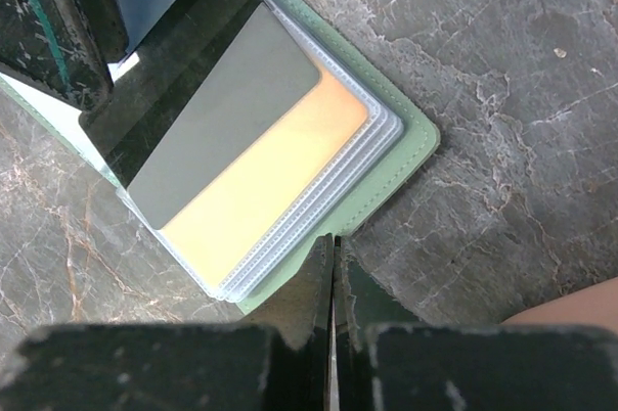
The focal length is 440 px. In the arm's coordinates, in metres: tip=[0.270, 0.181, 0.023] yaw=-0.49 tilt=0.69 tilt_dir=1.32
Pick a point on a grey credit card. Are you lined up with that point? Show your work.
Grey credit card: pixel (263, 76)
Going straight down, the gripper lands at: (343, 229)
Offset right in the picture ~ -0.022 m
Offset up in the picture ~ 0.055 m
Picture right, in the arm's axes = (cos(yaw), sin(yaw)) = (cos(-0.49), sin(-0.49)) = (0.882, -0.471)
Picture up, in the arm's axes = (-sin(yaw), cos(yaw)) = (0.471, 0.882)
Move = offset right * picture right + offset up * picture up = -0.022 * (0.882, -0.471) + 0.055 * (0.471, 0.882) = (0.007, 0.059) m
Goal = tip + move = (0.270, 0.181) + (0.007, 0.059) = (0.277, 0.240) m
Distance to move = sqrt(0.007**2 + 0.059**2) = 0.059 m
Lined up (within 0.02 m)? 0.059 >= 0.02, so no
